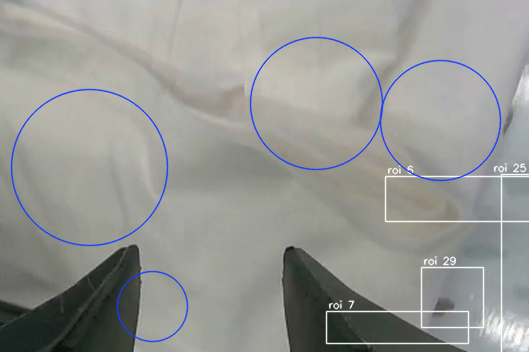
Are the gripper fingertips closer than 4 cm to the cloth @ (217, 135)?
no
